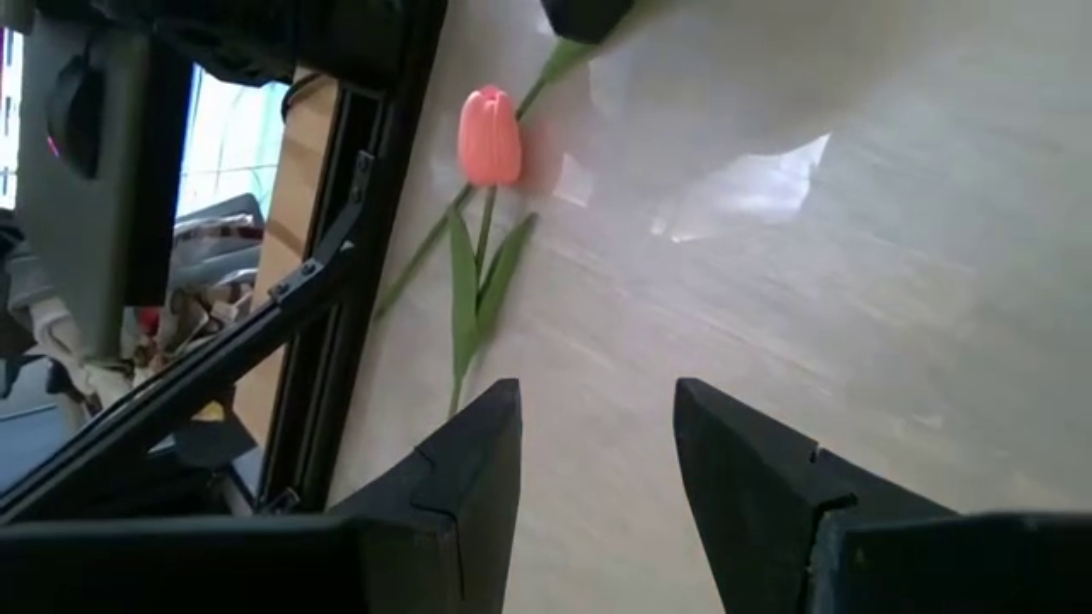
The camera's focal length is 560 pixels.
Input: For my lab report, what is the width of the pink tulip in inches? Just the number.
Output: 1.2
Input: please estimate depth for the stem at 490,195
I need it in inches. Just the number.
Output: 11.9
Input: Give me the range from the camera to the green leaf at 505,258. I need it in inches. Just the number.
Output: 11.5
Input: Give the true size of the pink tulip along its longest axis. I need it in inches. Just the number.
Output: 1.9
